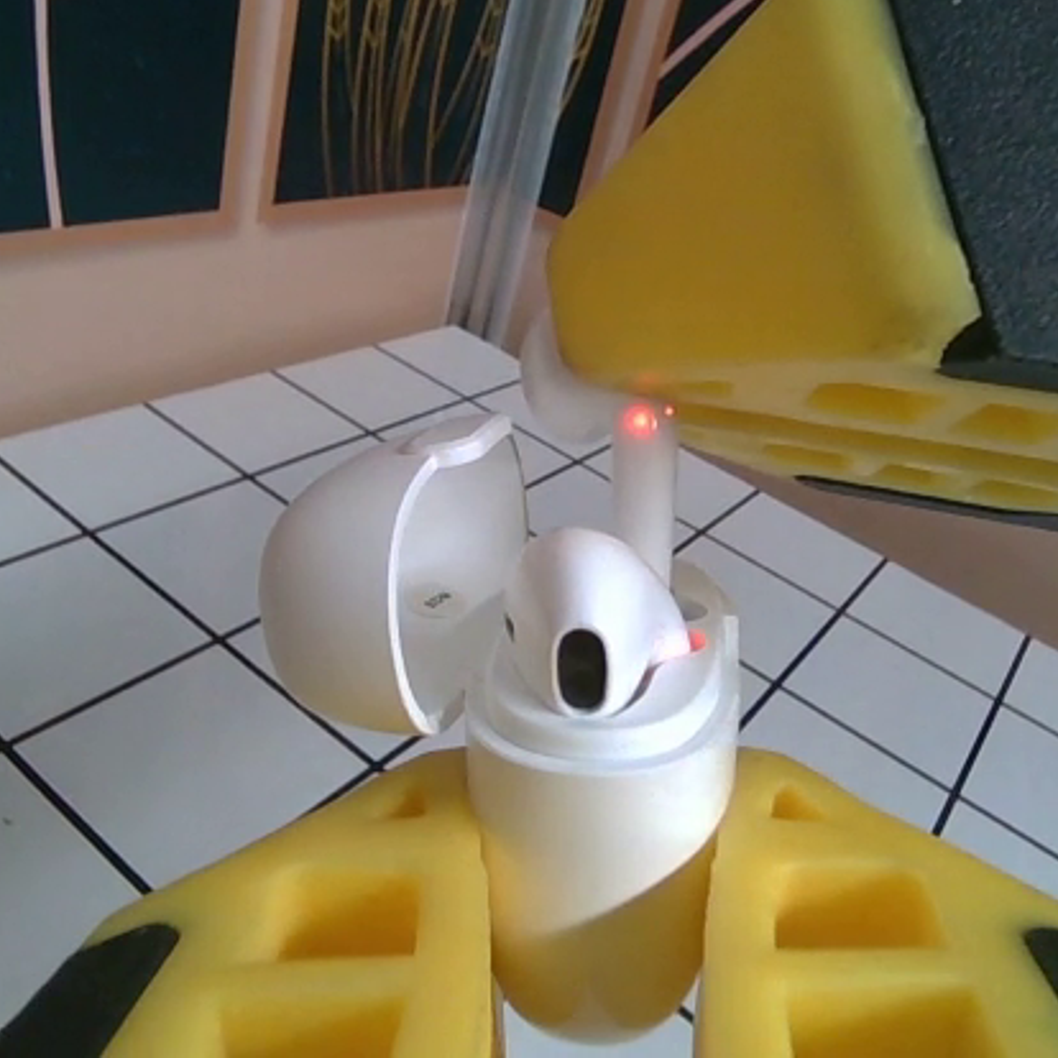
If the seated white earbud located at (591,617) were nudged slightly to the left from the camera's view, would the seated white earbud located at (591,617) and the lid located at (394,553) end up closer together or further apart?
closer together
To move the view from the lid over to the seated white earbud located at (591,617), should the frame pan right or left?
right
